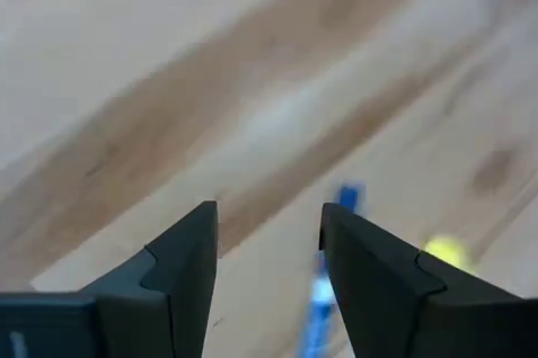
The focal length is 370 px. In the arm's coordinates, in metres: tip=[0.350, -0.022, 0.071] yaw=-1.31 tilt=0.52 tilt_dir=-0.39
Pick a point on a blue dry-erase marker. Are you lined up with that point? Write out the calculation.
Blue dry-erase marker: at (351, 194)
Where the gripper would land: (217, 208)
Error right in the image ≈ 0.071 m
Error up in the image ≈ 0.006 m
Image right, in the arm's axes = (cos(yaw), sin(yaw)) = (cos(-1.31), sin(-1.31)) = (0.258, -0.966)
Image up, in the arm's axes = (-sin(yaw), cos(yaw)) = (0.966, 0.258)
Move = error right × image right + error up × image up = 0.071 × (0.258, -0.966) + 0.006 × (0.966, 0.258) = (0.024, -0.067) m
New position = tip + move = (0.350, -0.022) + (0.024, -0.067) = (0.374, -0.089) m
Length of the move = √(0.024² + (-0.067)²) = 0.071 m
Lined up (within 0.02 m)? 0.071 ≥ 0.02, so no
